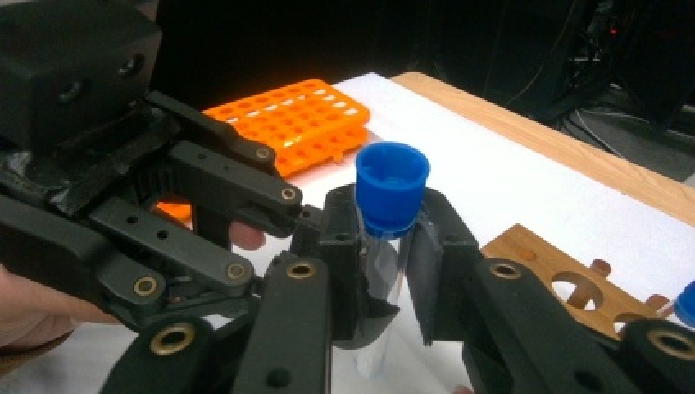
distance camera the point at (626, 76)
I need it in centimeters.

~166.4 cm

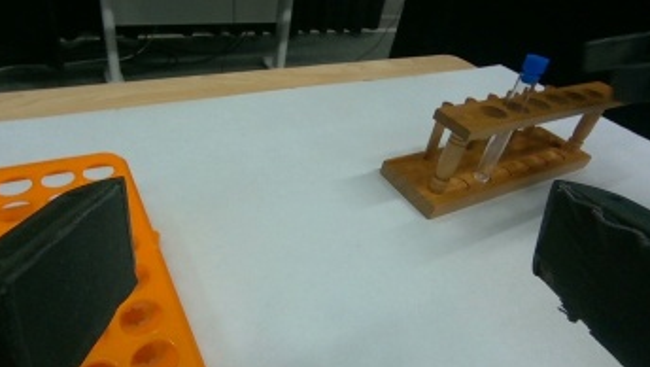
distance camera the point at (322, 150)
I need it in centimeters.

~39.8 cm

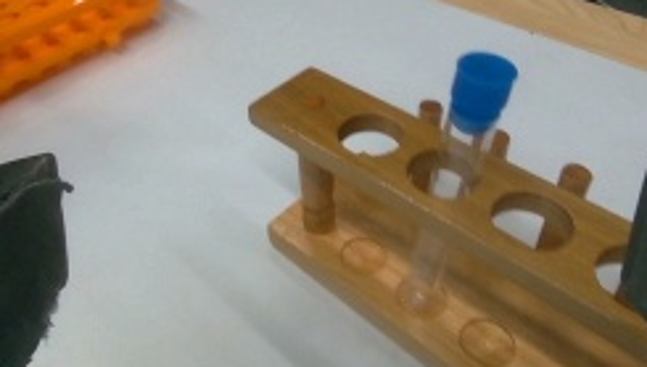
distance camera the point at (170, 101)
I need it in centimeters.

~36.0 cm

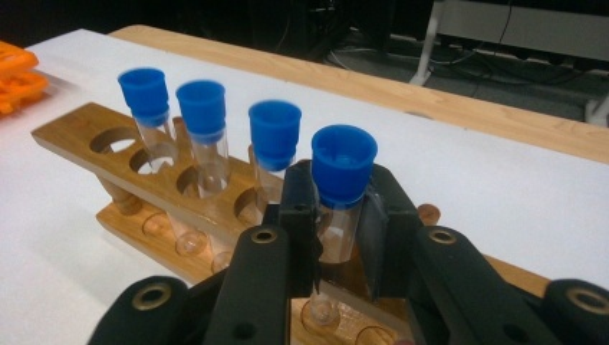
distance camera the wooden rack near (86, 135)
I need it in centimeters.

~15.7 cm

